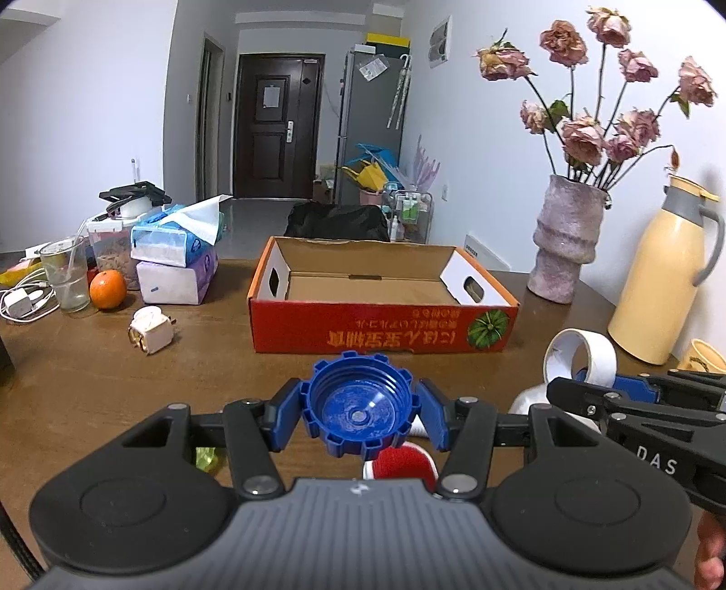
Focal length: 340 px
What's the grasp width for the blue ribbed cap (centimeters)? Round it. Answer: 5 cm
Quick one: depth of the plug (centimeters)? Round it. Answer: 35 cm
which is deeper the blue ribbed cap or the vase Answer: The vase
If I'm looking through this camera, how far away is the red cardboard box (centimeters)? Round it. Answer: 39 cm
